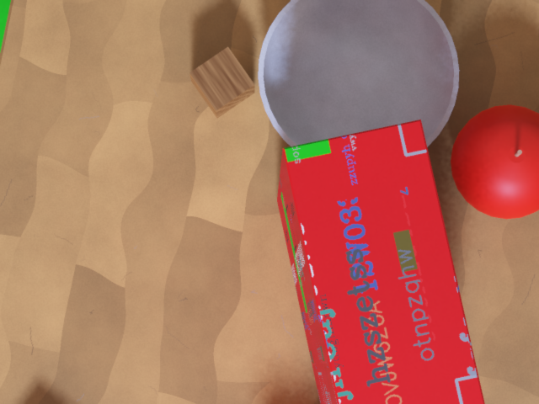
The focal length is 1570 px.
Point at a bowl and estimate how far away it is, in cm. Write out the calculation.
Position in the image: (357, 68)
Opposite edges: (258, 73), (458, 73)
Apparent size = 458 - 258 = 200 px
Physical size: about 11.4 cm
Depth = focal length * physical size / apparent size = 1570 * 11.4 / 200 = 89.5 cm
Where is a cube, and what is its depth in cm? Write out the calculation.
Position in the image: (222, 82)
Opposite edges: (207, 61), (237, 103)
Apparent size = sqrt((237 - 207)^2 + (103 - 61)^2) = 52 px
Physical size: about 3.1 cm
Depth = focal length * physical size / apparent size = 1570 * 3.1 / 52 = 93.6 cm
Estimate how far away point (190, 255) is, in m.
0.92
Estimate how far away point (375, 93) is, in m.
0.93
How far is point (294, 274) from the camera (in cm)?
89.3
